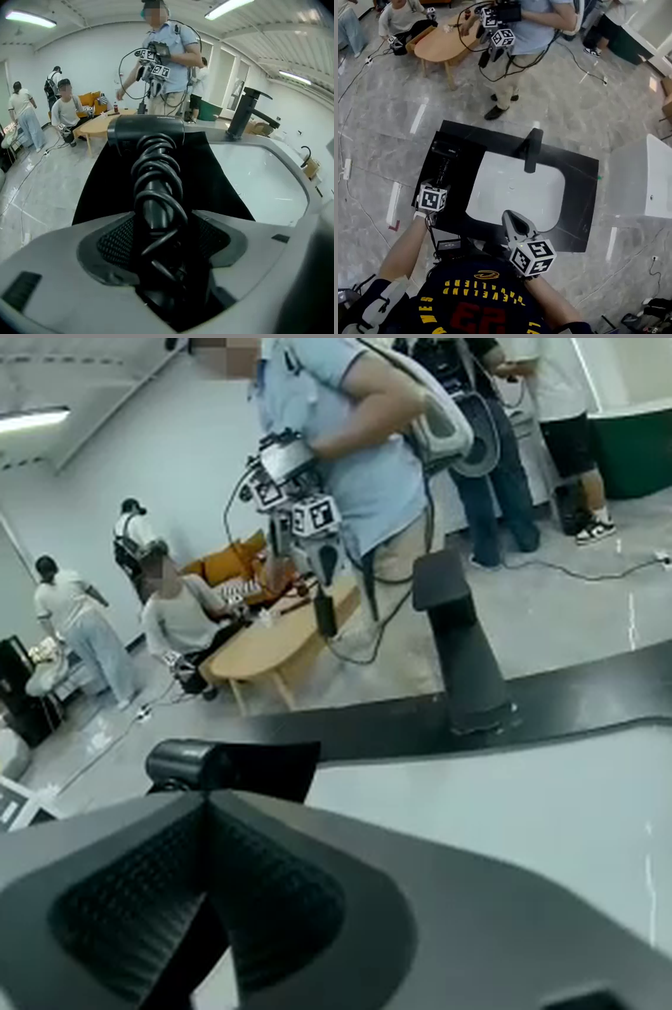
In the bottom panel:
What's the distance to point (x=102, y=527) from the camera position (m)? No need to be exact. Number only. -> 3.6
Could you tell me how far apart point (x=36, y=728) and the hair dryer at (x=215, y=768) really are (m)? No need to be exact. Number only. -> 3.5
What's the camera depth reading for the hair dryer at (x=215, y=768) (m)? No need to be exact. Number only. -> 0.4
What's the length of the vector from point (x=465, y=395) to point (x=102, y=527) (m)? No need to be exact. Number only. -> 4.2
